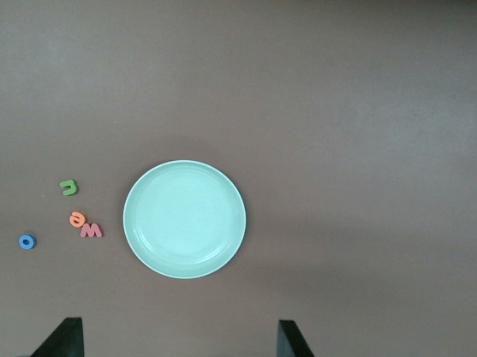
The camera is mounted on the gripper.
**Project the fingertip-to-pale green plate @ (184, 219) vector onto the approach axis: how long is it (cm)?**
39.8 cm.

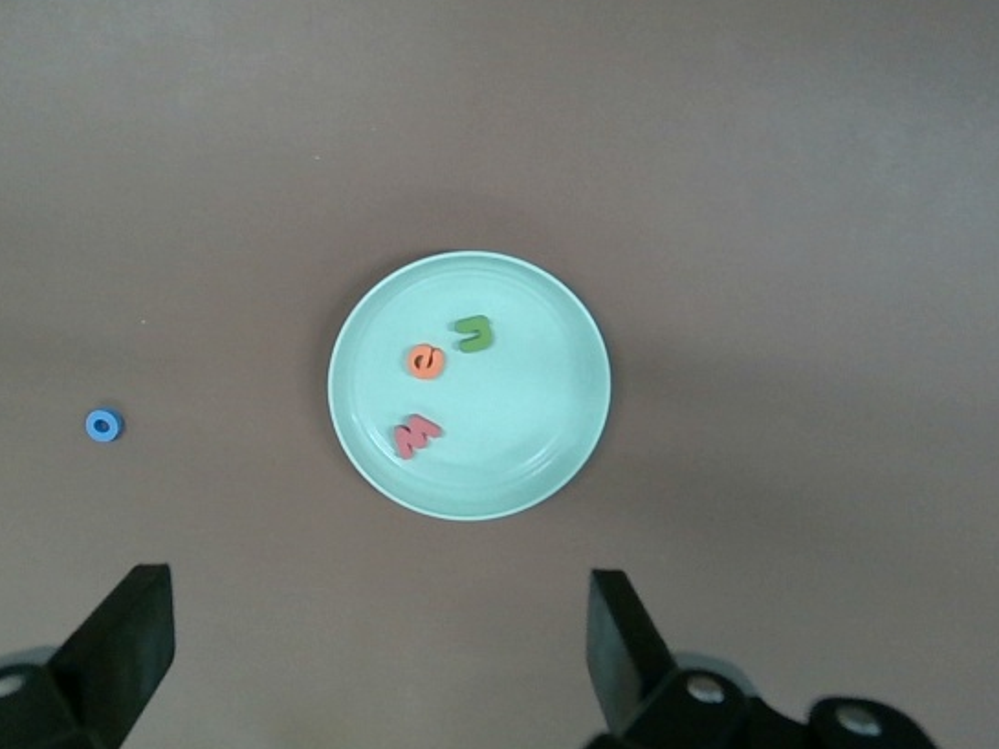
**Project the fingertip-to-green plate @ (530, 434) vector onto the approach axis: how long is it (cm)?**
35.9 cm.

